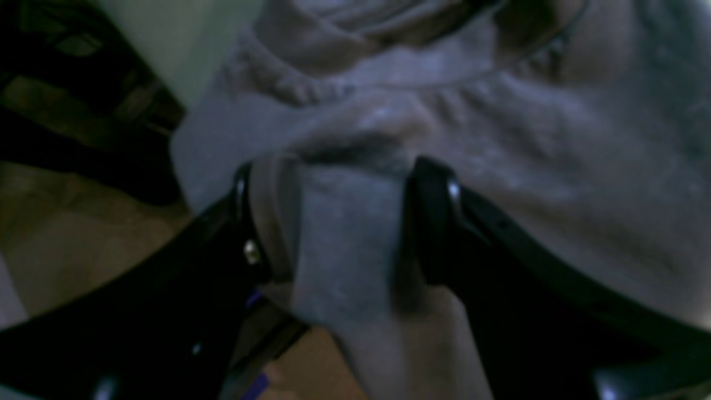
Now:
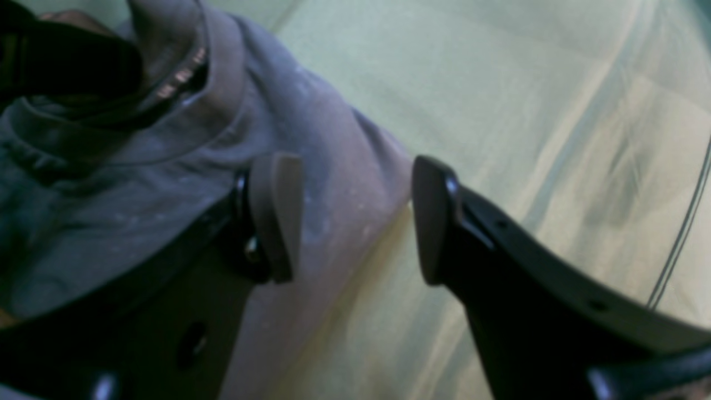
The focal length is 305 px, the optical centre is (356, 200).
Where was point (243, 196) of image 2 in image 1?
on the gripper
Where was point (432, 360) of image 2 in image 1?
out of view
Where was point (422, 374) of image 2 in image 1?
out of view
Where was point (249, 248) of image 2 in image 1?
on the gripper
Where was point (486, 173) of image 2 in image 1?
out of view
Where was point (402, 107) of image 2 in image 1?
out of view
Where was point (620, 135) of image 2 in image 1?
out of view
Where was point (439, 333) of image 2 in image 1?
out of view
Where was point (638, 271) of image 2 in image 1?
out of view
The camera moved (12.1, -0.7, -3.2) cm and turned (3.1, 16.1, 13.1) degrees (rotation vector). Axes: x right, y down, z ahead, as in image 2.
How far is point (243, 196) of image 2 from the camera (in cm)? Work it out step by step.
Same point in image 1: it moves with the camera, so can't triangulate
Depth by eye ≈ 8.5 cm
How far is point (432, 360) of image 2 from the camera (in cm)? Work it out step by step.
Same point in image 1: out of view, so can't triangulate
Depth by eye ≈ 21.4 cm
